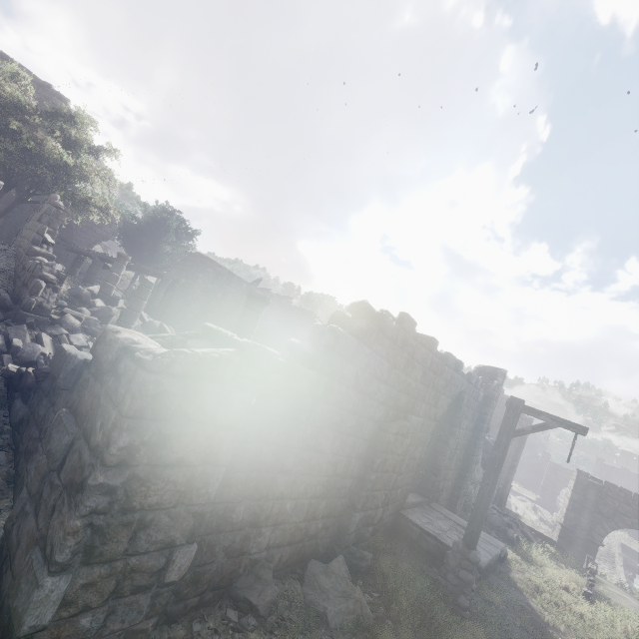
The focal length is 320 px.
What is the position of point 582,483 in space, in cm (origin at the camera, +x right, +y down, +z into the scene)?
(1764, 1101, 2142)

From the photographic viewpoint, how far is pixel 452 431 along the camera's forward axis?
11.5m

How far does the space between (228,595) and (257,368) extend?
3.69 metres

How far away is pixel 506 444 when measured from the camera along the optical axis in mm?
7453

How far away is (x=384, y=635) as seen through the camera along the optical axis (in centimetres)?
508

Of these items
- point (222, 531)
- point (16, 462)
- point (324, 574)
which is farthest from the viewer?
point (324, 574)

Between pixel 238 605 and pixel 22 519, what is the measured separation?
316 cm

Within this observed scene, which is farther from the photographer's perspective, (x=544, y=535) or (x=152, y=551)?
(x=544, y=535)

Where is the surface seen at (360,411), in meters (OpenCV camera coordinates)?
(0.82, 1.84, 6.36)

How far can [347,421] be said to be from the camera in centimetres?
608

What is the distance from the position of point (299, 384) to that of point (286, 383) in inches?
7.9

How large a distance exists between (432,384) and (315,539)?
4.84 m

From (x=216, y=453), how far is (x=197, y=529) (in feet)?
2.86

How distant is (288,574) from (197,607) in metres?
1.89

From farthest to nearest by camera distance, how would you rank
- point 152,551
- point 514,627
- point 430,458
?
point 430,458 > point 514,627 > point 152,551

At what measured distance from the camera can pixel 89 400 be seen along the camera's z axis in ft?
10.8

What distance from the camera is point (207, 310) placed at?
24.9 m

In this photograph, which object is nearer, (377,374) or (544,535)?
(377,374)

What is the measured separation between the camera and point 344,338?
5387 millimetres

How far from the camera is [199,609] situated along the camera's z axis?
434 centimetres

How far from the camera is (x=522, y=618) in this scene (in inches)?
310

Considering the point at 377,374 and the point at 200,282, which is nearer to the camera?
the point at 377,374

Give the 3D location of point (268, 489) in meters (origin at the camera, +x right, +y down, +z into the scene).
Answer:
(-0.78, 2.58, 4.84)
